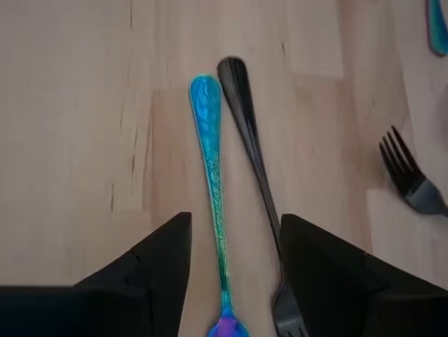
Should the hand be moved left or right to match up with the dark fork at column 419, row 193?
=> right
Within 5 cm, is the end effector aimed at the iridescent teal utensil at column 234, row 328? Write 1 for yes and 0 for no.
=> 0
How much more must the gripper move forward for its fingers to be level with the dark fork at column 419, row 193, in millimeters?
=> roughly 93 mm
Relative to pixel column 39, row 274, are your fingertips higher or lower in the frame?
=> higher
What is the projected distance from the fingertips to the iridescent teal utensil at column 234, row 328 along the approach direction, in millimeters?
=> roughly 32 mm
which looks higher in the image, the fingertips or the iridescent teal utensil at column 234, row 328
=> the fingertips
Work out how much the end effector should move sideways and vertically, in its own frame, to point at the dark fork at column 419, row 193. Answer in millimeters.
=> 126 mm to the right and 25 mm down
